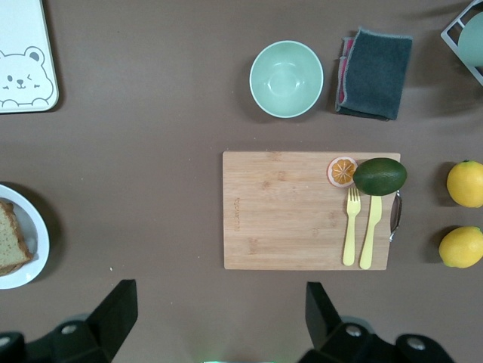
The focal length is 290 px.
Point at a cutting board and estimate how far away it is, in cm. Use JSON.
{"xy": [306, 211], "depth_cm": 56.1}
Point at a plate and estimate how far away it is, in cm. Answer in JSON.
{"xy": [34, 235], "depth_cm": 58.5}
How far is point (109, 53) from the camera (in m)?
0.518
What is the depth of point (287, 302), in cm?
61.9
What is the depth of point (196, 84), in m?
0.527
